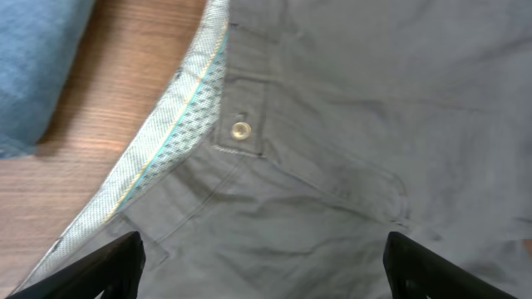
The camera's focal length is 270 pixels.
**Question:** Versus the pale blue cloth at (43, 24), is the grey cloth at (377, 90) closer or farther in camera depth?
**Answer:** farther

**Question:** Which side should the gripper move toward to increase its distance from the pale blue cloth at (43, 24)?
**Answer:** right

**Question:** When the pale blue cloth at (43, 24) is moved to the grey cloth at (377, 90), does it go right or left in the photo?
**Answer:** right

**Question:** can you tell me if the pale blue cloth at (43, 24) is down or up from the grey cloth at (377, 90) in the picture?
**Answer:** up

